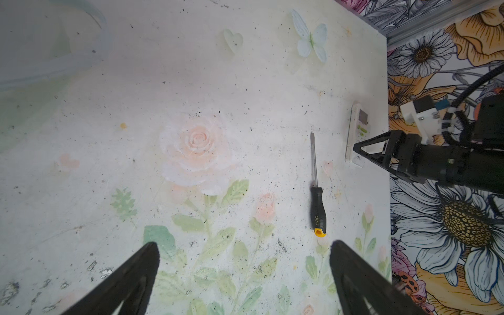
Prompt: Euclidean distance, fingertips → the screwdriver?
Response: ~29.0 centimetres

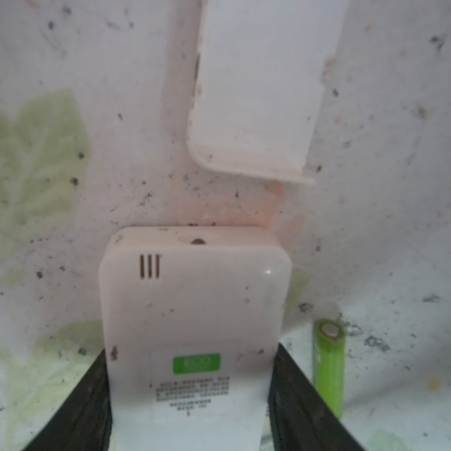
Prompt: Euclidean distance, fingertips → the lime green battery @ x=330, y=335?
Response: ~5.2 centimetres

